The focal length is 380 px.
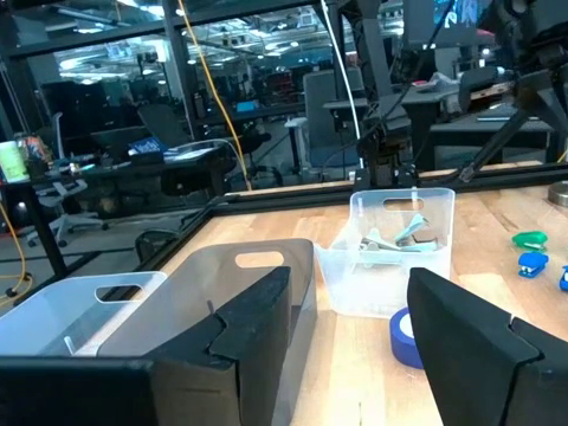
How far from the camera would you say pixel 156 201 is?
3.724m

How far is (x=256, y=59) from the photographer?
3447mm

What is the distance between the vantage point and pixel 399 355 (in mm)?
346

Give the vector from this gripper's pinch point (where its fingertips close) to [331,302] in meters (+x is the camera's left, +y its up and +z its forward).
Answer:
(-0.038, -0.084, 0.335)

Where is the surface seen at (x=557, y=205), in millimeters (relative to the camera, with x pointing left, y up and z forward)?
(-468, 13, 615)

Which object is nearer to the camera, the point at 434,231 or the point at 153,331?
the point at 153,331

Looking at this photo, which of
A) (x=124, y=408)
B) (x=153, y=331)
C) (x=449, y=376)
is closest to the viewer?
(x=124, y=408)

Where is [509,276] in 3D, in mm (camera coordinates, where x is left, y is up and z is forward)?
(-275, -77, 444)

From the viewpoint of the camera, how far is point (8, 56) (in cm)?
361.3

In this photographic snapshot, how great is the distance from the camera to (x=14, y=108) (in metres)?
3.637

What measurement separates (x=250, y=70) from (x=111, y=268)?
2023 mm

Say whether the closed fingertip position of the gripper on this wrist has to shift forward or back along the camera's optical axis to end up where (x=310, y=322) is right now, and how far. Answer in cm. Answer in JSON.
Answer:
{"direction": "forward", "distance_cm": 28.5}

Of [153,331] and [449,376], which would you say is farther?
[153,331]

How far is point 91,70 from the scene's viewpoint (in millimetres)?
3718

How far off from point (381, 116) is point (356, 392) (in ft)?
1.567

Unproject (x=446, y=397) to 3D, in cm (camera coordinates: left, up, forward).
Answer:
(-3.5, -3.9, 7.9)

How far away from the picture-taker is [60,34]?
12.067 feet

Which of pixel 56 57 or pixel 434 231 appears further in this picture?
pixel 56 57

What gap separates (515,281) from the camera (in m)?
0.434

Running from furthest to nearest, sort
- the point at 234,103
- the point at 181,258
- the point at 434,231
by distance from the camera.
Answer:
1. the point at 234,103
2. the point at 181,258
3. the point at 434,231

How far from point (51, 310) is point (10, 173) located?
2.267 metres

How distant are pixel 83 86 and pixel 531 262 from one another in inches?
163.44

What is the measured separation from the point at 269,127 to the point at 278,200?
106.48 inches

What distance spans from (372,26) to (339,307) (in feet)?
1.588

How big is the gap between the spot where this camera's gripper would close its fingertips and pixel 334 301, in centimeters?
34.3

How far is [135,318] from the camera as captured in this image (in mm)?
340

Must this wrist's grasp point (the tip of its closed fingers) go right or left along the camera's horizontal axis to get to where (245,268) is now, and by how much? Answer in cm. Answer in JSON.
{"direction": "left", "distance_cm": 6.5}
